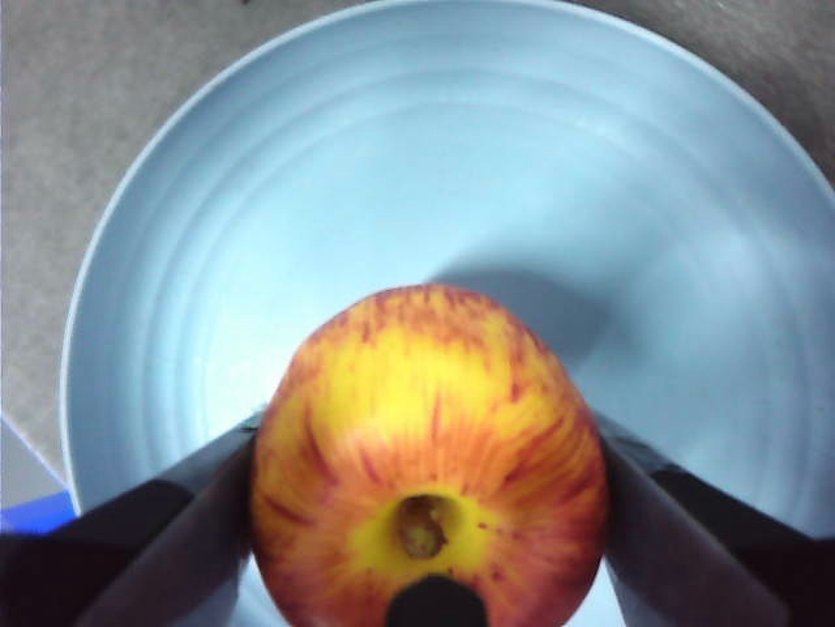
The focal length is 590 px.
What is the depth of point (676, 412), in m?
0.146
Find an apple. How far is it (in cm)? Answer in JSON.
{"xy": [427, 443], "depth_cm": 8.7}
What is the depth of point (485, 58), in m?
0.143
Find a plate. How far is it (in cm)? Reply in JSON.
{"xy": [538, 156], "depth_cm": 14.8}
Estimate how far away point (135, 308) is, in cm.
16.1
